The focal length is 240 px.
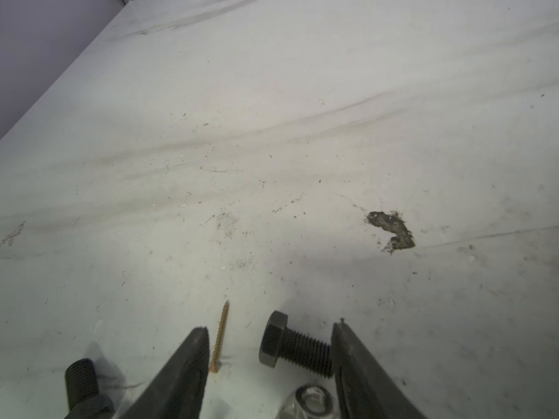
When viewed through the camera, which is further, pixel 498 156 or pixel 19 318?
pixel 19 318

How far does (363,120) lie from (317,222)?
0.10 metres

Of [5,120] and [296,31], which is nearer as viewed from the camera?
[296,31]

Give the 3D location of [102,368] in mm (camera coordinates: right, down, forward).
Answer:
(-125, 105, 164)

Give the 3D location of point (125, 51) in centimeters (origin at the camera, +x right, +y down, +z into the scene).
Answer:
(-23.9, -23.0, 34.8)

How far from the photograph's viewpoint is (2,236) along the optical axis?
0.24m

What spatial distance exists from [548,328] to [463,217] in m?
0.06

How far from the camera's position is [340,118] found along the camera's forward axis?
8.22 inches

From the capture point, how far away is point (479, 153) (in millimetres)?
171

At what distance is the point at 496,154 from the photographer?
16.9 centimetres

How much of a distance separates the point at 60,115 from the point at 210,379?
385mm

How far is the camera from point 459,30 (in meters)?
0.22

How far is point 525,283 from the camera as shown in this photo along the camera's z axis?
0.14 meters

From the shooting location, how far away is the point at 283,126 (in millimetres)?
219

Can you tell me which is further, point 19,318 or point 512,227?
point 19,318

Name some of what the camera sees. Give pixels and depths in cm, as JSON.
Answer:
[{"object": "brass screw", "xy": [220, 337], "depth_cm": 15.5}, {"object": "dark chip", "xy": [390, 229], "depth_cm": 16.3}, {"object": "black hex bolt", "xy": [294, 350], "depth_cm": 13.2}]

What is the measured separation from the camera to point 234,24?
30.9 cm

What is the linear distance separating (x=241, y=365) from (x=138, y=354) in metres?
0.08
